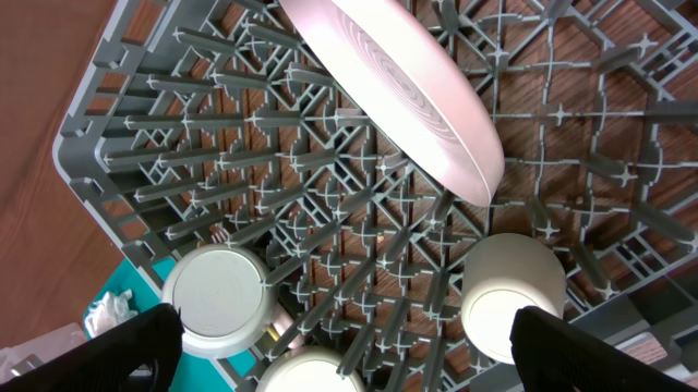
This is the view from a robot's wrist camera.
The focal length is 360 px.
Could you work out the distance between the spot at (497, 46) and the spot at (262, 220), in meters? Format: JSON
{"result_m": 0.281}

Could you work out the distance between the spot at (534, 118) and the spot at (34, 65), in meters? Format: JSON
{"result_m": 0.595}

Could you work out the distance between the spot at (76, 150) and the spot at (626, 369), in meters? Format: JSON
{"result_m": 0.492}

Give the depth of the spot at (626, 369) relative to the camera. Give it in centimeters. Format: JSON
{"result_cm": 6.0}

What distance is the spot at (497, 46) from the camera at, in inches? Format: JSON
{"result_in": 11.3}

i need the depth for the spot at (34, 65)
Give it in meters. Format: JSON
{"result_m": 0.456}

